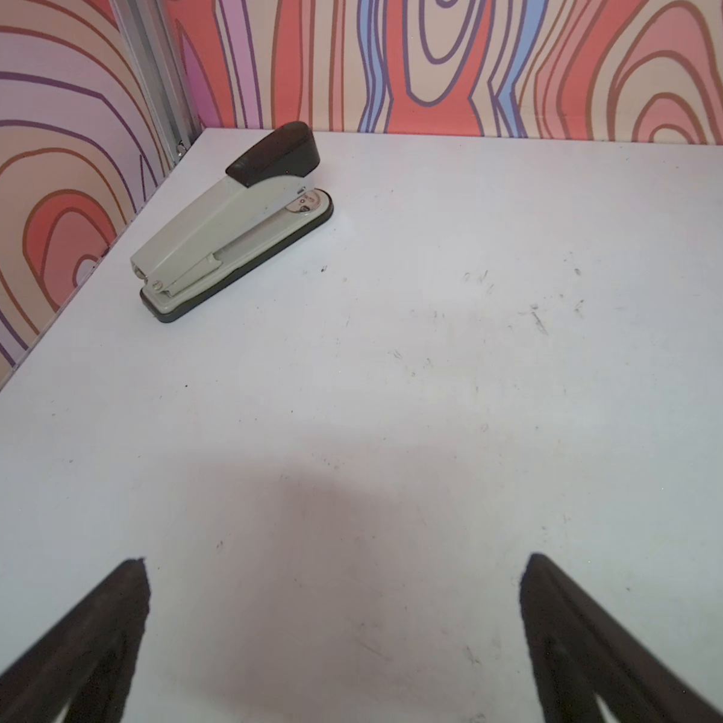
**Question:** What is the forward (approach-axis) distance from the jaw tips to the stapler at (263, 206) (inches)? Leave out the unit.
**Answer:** 8.9

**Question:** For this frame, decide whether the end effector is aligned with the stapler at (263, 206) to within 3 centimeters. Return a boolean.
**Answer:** false

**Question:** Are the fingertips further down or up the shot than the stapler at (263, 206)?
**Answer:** down

